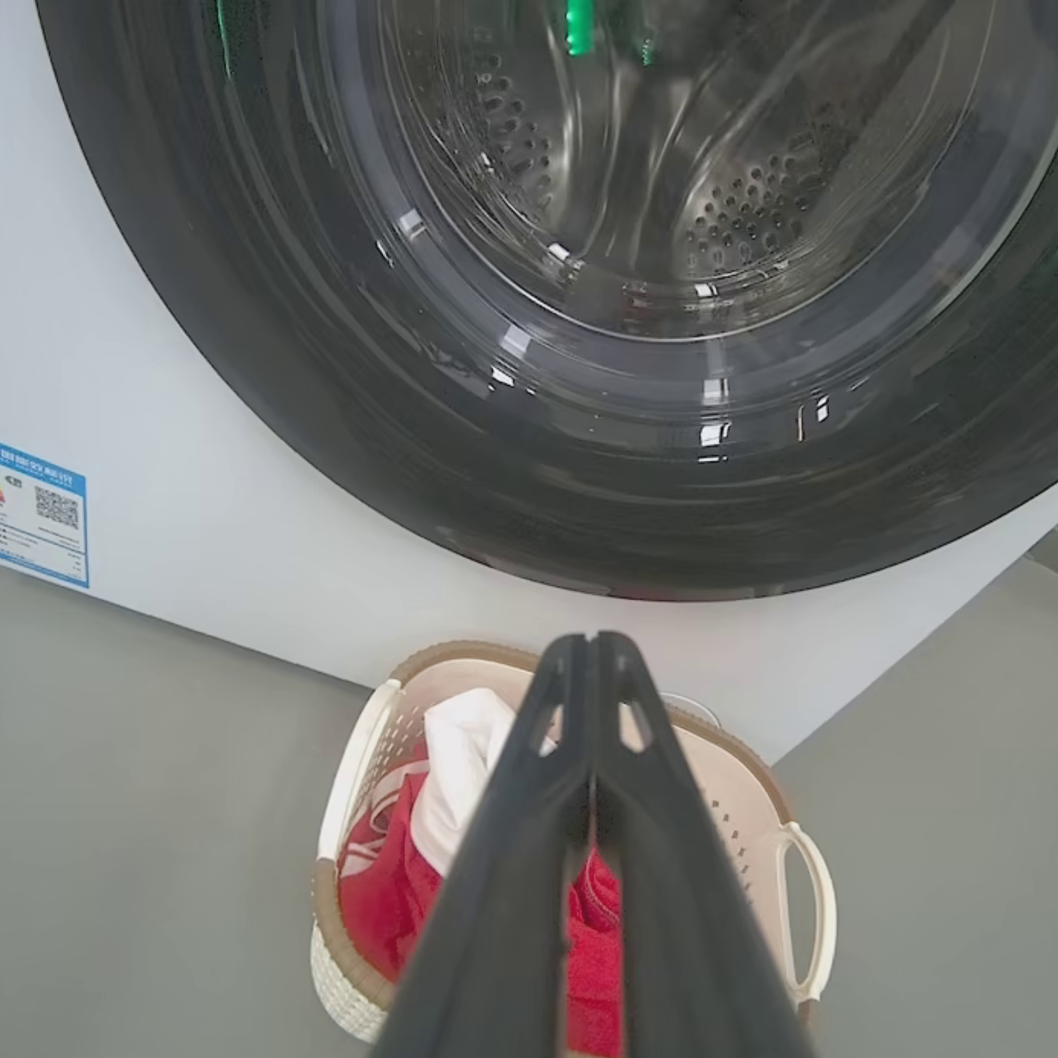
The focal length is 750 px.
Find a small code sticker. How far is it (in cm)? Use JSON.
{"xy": [29, 490], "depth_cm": 48.0}
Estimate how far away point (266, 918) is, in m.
0.453
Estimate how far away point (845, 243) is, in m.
0.365
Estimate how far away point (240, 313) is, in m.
0.351
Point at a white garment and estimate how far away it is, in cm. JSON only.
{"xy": [470, 719], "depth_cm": 44.6}
